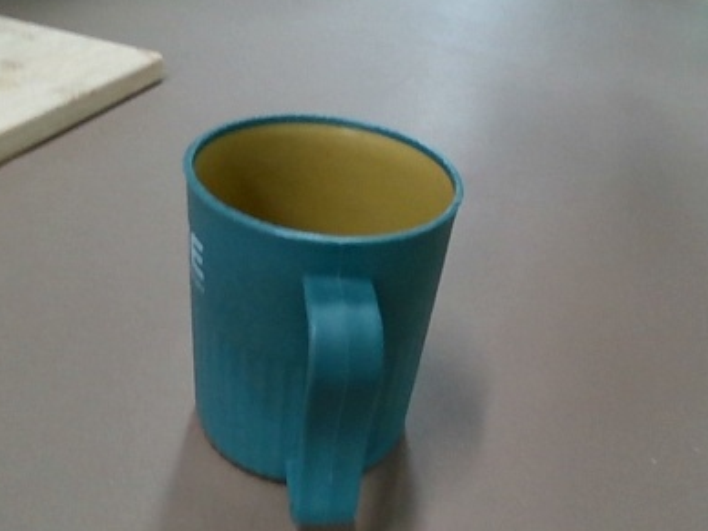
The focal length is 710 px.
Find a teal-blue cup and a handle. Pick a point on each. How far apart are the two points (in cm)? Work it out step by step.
Teal-blue cup: pixel (320, 218), depth ≈ 24.6 cm
Handle: pixel (343, 369), depth ≈ 16.9 cm
Offset in the image plane ≈ 4.6 cm
Depth offset = 24.6 − 16.9 = 7.7 cm
Distance = √(offset in the image plane² + depth offset²) = √(4.6² + 7.7²) = 9.0 cm
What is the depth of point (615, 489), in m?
0.245
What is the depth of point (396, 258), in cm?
18.5
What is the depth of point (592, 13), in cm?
94.0
